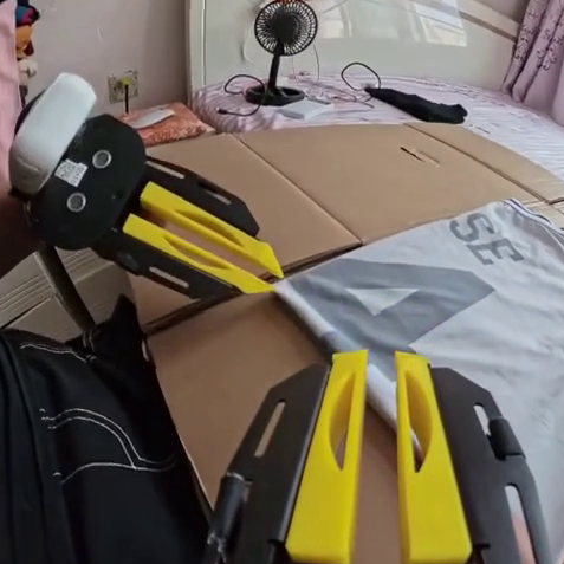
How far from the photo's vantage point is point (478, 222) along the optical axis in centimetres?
50.6

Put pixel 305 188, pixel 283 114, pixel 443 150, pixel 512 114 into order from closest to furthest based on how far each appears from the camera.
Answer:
1. pixel 305 188
2. pixel 443 150
3. pixel 283 114
4. pixel 512 114

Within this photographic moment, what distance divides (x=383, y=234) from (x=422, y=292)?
14.6cm

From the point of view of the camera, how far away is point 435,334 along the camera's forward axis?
1.113 ft

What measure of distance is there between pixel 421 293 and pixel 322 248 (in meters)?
0.16

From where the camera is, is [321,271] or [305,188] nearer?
[321,271]

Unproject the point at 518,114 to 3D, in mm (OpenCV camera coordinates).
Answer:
(1498, -1273, 1790)

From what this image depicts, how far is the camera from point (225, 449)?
273 millimetres

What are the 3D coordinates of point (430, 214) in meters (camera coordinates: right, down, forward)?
(0.265, -0.134, 0.569)

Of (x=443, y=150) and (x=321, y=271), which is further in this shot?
(x=443, y=150)

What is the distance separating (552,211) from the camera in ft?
2.11

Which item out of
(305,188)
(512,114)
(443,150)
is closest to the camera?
(305,188)

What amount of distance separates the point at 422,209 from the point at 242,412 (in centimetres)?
48.3

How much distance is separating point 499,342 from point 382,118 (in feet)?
3.59

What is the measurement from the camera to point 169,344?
37.4 centimetres

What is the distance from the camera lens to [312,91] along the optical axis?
142.1cm

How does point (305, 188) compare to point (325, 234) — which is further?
point (305, 188)

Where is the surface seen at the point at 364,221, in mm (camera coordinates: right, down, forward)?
(132, -102, 537)

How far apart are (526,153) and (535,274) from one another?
3.632ft

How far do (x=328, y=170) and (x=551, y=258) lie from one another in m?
0.48

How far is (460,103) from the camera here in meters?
1.66

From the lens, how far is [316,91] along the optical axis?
4.655 ft

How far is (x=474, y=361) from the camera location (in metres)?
0.30
